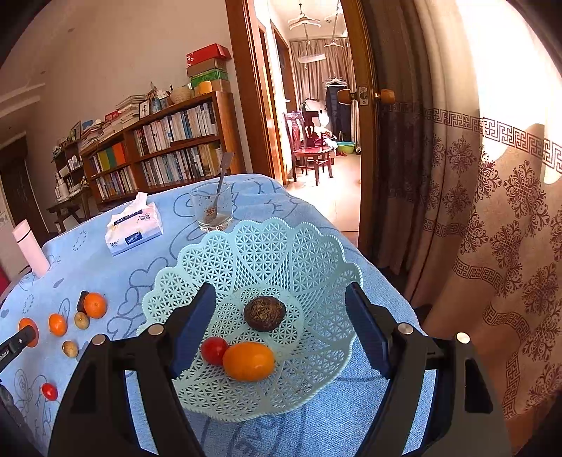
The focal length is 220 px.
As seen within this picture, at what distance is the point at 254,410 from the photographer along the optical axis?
0.11 metres

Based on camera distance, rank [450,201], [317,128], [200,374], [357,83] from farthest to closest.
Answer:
[317,128]
[450,201]
[357,83]
[200,374]

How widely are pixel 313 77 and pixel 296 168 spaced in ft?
9.02

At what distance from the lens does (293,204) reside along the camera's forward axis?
0.39m

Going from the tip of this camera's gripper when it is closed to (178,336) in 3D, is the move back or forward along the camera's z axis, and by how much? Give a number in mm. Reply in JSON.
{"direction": "back", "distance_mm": 61}

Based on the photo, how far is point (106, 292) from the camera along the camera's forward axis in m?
0.26

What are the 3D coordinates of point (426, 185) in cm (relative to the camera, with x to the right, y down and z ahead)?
(63.4, -19.2, 75.5)

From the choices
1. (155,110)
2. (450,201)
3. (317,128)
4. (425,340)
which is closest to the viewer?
(425,340)

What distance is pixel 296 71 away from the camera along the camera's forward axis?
389.5cm

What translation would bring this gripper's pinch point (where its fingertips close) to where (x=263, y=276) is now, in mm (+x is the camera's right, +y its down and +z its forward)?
(-19, 19, 126)

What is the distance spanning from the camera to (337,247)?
19.9 centimetres

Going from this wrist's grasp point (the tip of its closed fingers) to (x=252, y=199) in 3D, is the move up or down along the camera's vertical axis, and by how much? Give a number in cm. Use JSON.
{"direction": "up", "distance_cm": 10.0}

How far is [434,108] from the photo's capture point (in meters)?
0.47

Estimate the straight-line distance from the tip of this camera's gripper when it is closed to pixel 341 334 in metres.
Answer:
0.07

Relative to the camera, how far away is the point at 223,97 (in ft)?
3.46

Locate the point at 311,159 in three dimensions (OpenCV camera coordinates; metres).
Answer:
(0.455, -0.988, 2.869)

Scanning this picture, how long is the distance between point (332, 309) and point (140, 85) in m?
1.78

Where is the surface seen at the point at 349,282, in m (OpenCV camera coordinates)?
(0.062, 0.045, 0.176)

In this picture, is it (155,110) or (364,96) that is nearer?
(364,96)

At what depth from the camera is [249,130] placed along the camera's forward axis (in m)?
1.29

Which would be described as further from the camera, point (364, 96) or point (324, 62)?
point (324, 62)

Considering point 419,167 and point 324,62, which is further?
point 324,62

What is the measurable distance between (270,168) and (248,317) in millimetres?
1319

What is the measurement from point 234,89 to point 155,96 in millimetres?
554

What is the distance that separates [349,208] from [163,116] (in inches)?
71.31

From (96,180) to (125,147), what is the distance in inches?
24.44

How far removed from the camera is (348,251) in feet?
0.82
